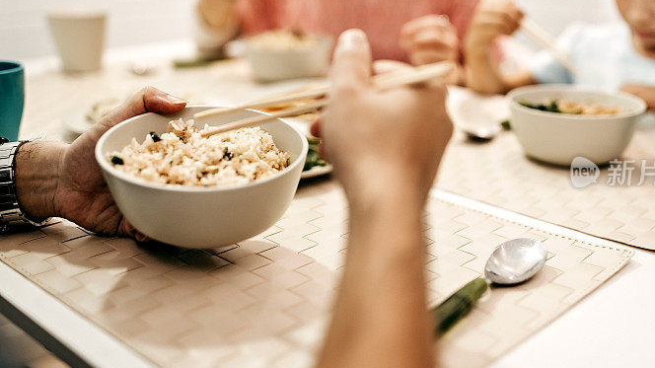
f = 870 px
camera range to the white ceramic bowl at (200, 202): 62 centimeters
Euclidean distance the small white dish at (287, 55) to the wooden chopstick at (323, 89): 55 centimeters
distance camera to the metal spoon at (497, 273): 66 centimeters
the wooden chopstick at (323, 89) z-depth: 67 centimeters
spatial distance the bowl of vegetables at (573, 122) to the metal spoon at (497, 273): 26 centimeters
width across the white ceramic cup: 9 centimeters
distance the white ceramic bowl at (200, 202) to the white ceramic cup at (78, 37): 72 centimeters
